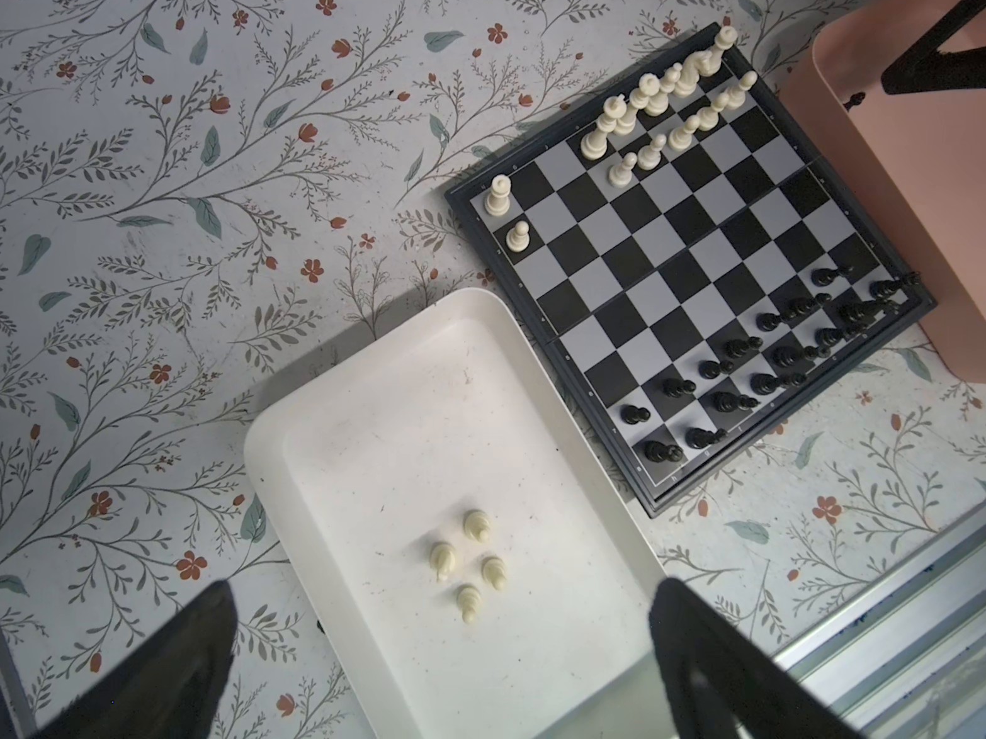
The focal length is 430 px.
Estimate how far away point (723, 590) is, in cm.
28.5
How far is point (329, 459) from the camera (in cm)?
29.4
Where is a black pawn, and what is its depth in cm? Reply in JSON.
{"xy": [633, 415], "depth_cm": 27.6}
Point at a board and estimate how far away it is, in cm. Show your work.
Location: (650, 270)
Opposite edges: (573, 111), (793, 410)
Size in pixels = √((793 − 573)² + (410 − 111)²) = 371 px
Actual size ≈ 24.8 cm
Distance from the camera = focal length × actual size / size in pixels = 430 × 24.8 / 371 = 28.7 cm
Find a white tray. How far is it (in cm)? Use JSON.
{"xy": [432, 430], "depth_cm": 29.6}
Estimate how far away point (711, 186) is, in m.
0.305
